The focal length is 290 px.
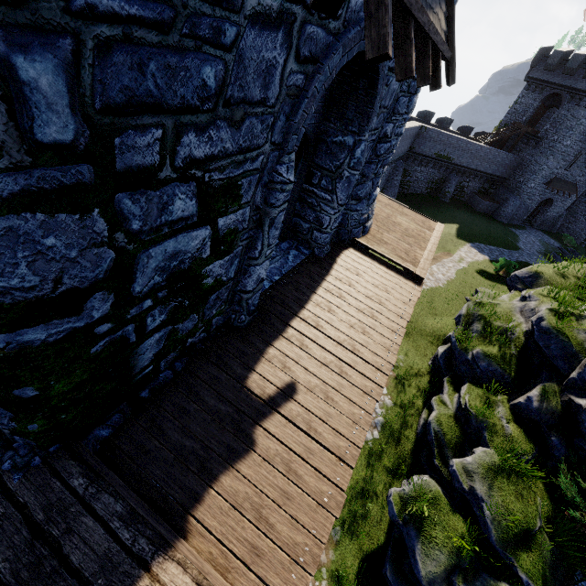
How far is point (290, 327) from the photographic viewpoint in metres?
5.63

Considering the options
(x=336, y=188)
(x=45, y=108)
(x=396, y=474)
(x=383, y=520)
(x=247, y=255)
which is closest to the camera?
(x=45, y=108)

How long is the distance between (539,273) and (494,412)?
9.32 meters

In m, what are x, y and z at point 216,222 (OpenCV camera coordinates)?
(-0.86, -0.80, 3.30)

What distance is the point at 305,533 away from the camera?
3357mm

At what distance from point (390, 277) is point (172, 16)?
7.28 meters

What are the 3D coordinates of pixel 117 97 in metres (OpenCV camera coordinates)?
(-1.04, -1.16, 1.75)

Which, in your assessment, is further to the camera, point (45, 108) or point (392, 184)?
point (392, 184)

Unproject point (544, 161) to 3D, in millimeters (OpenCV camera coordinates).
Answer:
(29541, -15443, 34438)

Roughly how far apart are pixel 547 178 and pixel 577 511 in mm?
41656

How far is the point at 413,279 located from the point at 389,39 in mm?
6704

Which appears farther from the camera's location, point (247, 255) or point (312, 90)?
point (247, 255)

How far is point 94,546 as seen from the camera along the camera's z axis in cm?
273

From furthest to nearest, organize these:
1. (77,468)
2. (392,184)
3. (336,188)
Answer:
(392,184)
(336,188)
(77,468)

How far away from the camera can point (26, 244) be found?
1.76 metres

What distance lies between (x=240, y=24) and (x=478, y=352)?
1216 centimetres

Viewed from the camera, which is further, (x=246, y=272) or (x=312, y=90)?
(x=246, y=272)

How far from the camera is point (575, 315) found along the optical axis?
10758 mm

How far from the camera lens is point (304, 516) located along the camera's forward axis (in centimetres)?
347

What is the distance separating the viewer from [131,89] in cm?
179

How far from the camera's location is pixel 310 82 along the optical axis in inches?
131

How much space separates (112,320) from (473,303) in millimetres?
14716

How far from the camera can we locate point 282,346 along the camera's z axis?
5230 millimetres
